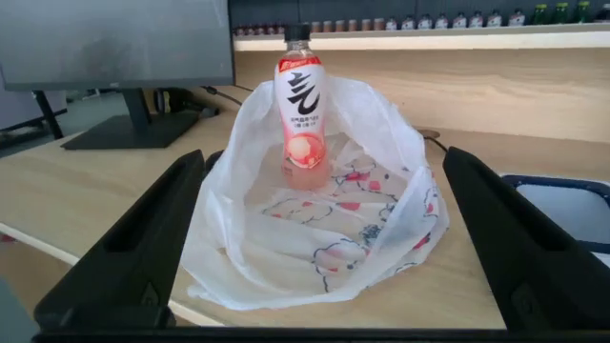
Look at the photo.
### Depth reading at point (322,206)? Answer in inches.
~16.6in

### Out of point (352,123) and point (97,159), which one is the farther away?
point (97,159)

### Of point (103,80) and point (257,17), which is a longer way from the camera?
point (257,17)

